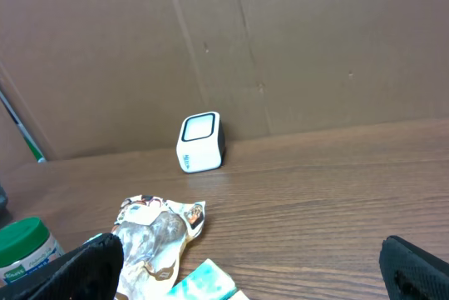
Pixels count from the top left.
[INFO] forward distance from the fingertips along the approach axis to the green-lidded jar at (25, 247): 6.9 inches
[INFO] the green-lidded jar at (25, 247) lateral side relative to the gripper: left
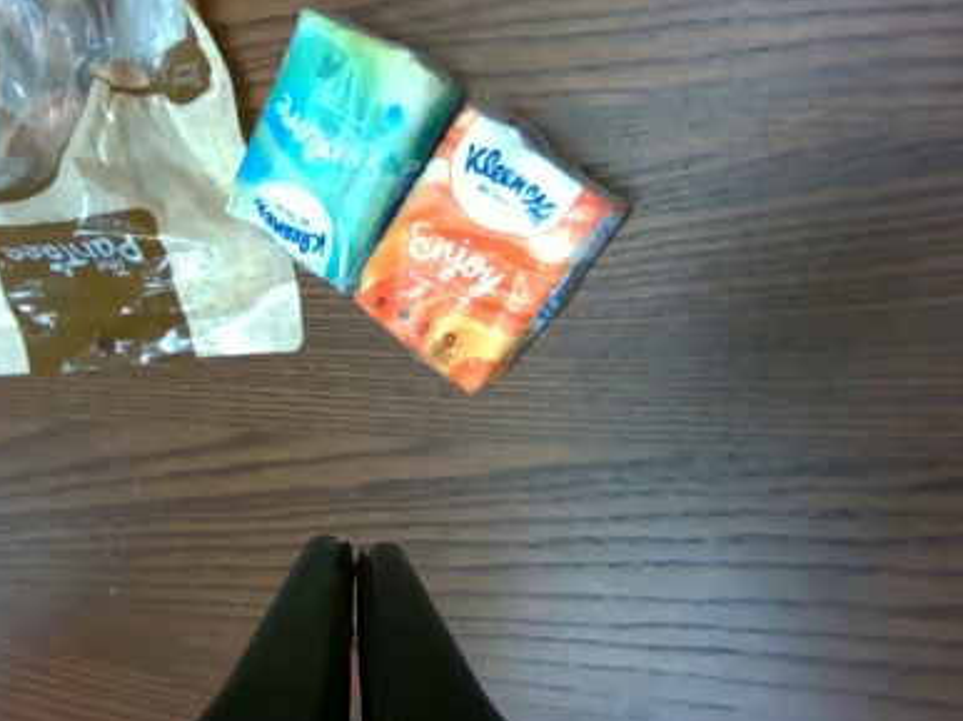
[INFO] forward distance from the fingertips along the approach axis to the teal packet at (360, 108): 6.8 inches
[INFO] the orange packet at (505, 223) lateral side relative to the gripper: right
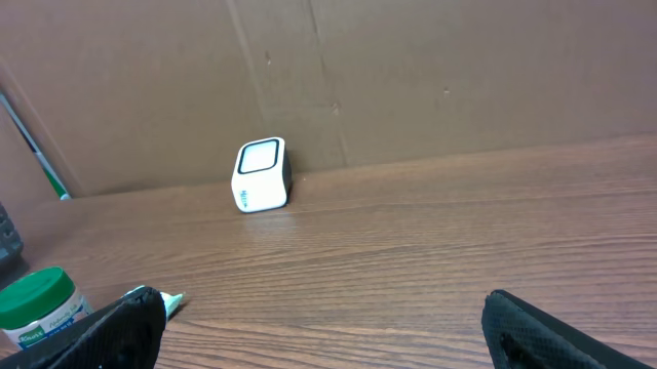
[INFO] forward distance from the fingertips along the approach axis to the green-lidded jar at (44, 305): 6.9 inches
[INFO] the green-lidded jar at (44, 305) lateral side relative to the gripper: left
